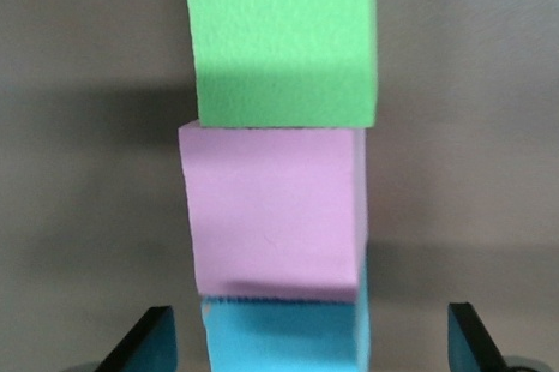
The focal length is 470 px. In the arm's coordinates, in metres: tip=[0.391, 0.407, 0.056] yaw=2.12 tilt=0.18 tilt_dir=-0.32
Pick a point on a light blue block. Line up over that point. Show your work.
Light blue block: at (287, 367)
Spot straight below the gripper: (313, 310)
Offset right in the picture: about -0.006 m
Offset up in the picture: about -0.012 m
Picture right, in the arm's axes = (cos(yaw), sin(yaw)) = (cos(2.12), sin(2.12)) = (-0.522, 0.853)
Picture up, in the arm's axes = (-sin(yaw), cos(yaw)) = (-0.853, -0.522)
Move = offset right * picture right + offset up * picture up = -0.006 * (-0.522, 0.853) + (-0.012) * (-0.853, -0.522) = (0.013, 0.001) m
Target = tip + move = (0.391, 0.407) + (0.013, 0.001) = (0.404, 0.408) m
Distance to move = sqrt(0.013^2 + 0.001^2) = 0.013 m
Lined up to begin with (within 0.02 m)? 0.013 < 0.02, so yes
